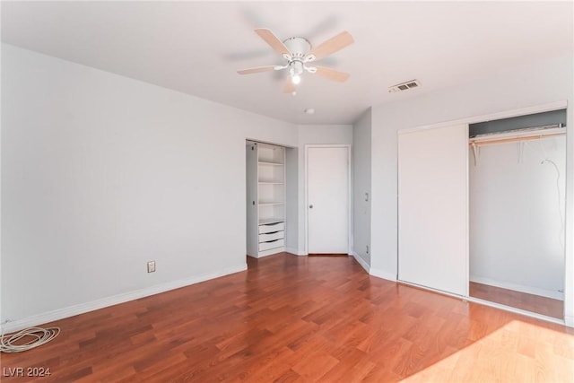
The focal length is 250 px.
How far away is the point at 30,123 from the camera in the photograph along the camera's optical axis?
7.33 feet

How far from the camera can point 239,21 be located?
1.80 metres

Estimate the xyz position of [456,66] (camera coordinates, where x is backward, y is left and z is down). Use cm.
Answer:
(-247, -168, -123)

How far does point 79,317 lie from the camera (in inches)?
95.7

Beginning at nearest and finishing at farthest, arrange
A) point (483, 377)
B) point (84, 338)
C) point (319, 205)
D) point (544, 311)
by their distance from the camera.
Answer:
point (483, 377)
point (84, 338)
point (544, 311)
point (319, 205)

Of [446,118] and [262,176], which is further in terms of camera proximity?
[262,176]

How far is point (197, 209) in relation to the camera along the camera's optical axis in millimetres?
3379

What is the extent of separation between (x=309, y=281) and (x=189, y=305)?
1.54 m

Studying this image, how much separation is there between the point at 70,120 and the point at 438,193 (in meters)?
4.08

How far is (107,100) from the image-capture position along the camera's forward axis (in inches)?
104

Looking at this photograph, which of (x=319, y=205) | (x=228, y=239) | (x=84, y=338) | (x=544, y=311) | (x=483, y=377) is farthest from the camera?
(x=319, y=205)

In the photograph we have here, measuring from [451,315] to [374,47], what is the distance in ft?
8.68

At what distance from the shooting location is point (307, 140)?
4.76 m

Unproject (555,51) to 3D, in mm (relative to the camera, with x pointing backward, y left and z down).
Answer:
(-2227, -2393, -1246)

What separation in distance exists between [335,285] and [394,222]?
1.18m

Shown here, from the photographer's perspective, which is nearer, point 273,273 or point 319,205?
point 273,273

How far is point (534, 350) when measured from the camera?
1947 mm

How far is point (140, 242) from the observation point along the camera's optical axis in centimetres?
288

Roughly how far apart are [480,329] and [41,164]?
4236 mm

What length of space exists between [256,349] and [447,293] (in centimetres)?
239

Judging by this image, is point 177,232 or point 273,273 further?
point 273,273

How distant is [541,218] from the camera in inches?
114

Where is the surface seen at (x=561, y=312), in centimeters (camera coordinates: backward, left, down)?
(-249, -274, 121)
